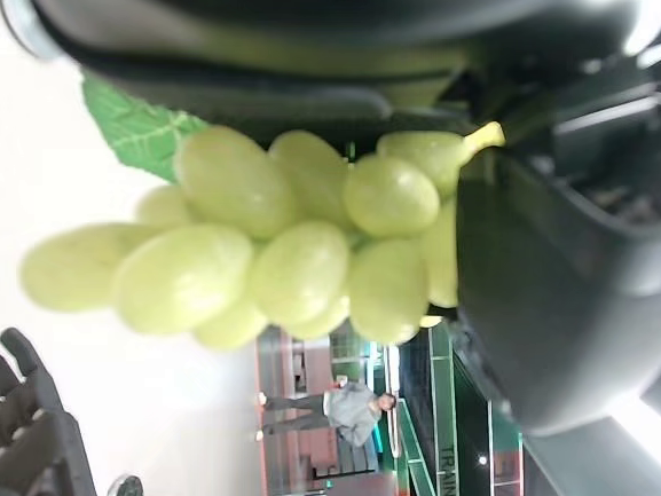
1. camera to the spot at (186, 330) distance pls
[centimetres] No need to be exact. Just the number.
7
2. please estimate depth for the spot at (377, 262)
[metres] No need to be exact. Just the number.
0.08
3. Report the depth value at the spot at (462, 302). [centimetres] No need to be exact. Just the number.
7
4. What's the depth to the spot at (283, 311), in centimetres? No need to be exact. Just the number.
7
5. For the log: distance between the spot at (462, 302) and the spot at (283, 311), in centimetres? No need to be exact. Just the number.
4
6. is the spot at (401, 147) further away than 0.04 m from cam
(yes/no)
Yes.
